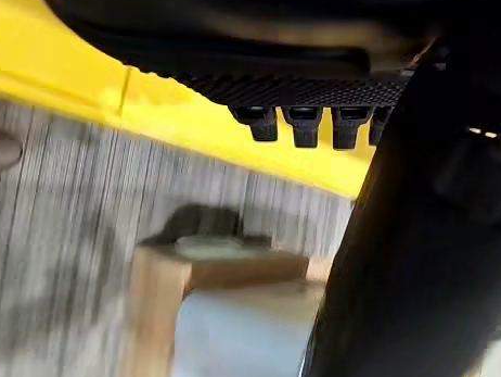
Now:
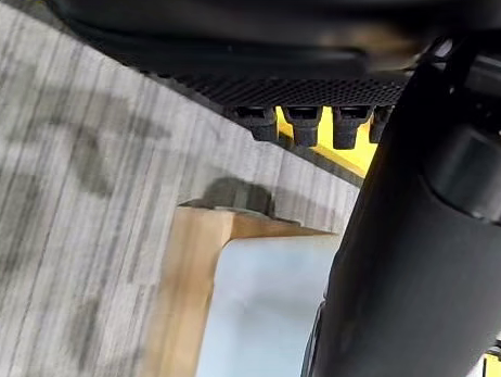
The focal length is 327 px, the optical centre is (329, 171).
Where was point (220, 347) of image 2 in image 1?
out of view
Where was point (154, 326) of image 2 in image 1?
[123, 365]
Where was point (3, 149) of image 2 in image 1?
out of view
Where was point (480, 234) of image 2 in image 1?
on the gripper
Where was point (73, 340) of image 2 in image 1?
out of view
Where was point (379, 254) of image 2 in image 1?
on the gripper
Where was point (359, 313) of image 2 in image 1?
on the gripper
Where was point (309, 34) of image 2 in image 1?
on the gripper
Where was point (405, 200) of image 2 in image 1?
on the gripper
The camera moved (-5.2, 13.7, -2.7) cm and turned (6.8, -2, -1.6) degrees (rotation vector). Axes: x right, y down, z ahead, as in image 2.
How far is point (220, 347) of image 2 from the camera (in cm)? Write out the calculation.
Match in image 1: out of view, so can't triangulate
Depth ≈ 48.5 cm
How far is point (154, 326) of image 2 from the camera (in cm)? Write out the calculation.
Match in image 1: (123, 365)
Lens distortion: small
Corrected for the turn = (123, 365) rotated by (-6.8, 2, 1.6) degrees = (117, 410)
Parallax in y = 410 − 326 = 84 px
Pixels from centre = 410 − 171 = 239 px
Depth = (focal length × move down − pixels from centre × move ahead) / parallax = (327 × 13.7 − 239 × (-2.7)) / 84 = (4479.9 − (-645.3)) / 84 = 5125.2 / 84 = 61.0 cm
